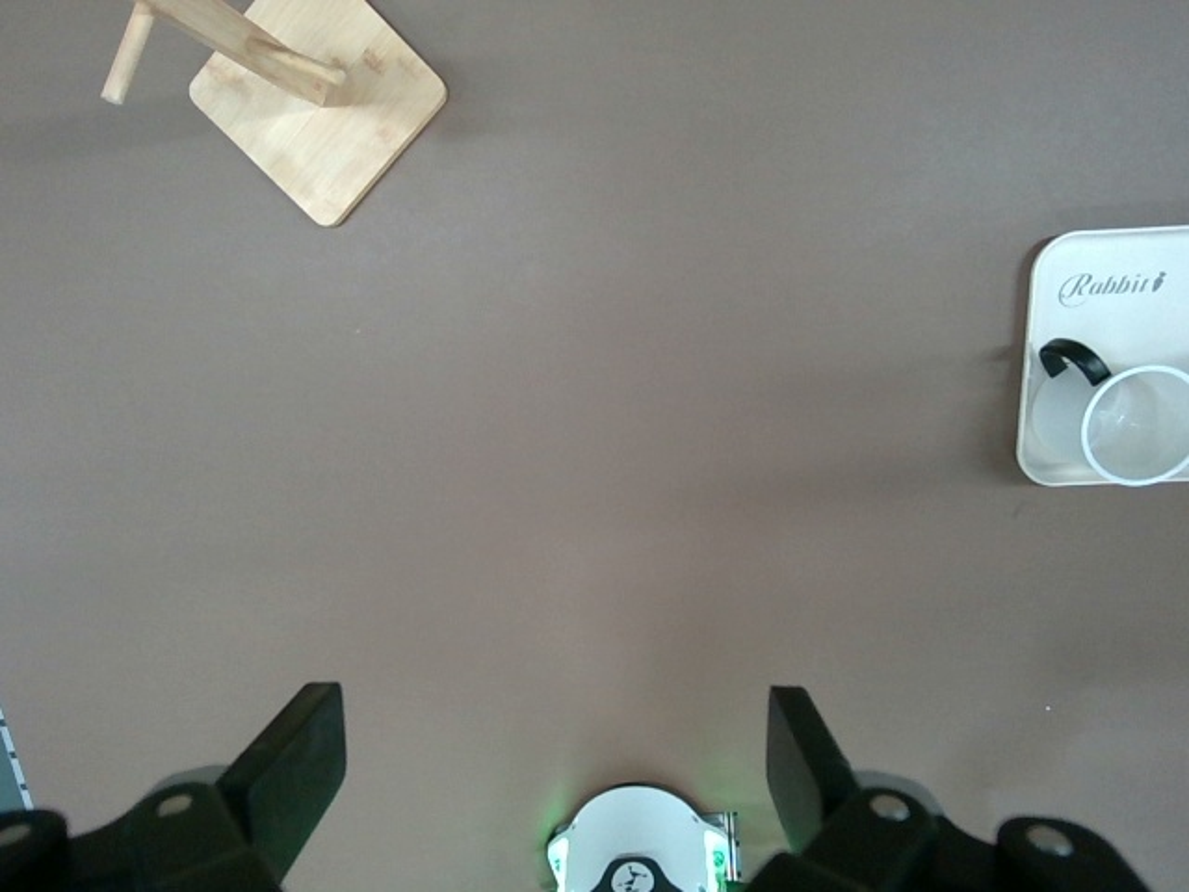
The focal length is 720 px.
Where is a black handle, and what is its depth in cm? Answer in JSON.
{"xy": [1063, 352], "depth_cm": 57.3}
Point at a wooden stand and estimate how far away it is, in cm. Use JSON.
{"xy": [311, 84], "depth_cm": 52.4}
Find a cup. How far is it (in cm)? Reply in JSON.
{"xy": [1121, 426], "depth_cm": 62.8}
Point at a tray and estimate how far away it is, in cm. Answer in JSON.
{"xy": [1108, 288], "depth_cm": 61.4}
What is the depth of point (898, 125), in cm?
59.4
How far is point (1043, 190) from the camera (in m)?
0.601
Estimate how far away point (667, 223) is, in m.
0.619
